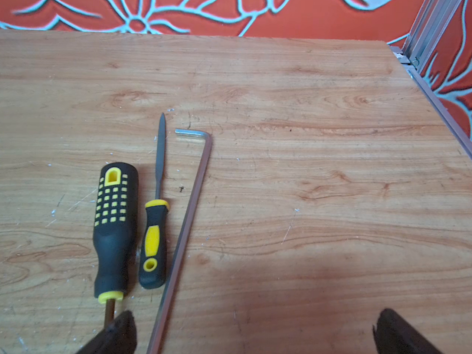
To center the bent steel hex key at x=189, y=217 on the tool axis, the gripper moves 51 mm left and 24 mm down.
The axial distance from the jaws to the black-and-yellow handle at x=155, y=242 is 72 mm.
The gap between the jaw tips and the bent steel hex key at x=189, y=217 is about 115 mm.
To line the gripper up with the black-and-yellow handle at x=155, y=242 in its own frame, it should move 67 mm left and 24 mm down.
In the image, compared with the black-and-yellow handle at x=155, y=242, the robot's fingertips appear lower.
